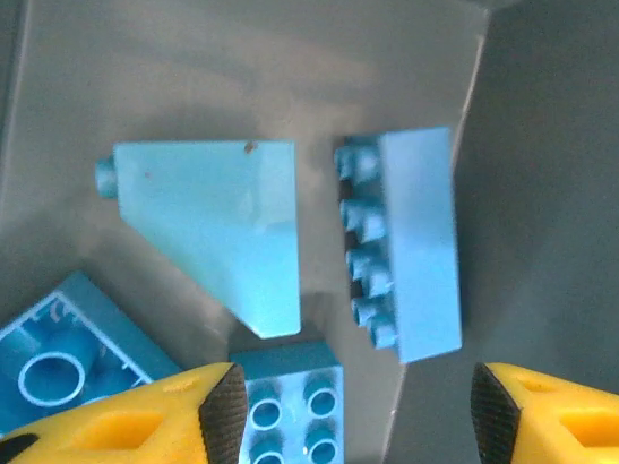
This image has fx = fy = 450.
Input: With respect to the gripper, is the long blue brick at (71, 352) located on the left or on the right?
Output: Left
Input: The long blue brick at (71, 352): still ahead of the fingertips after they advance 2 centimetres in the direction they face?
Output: No
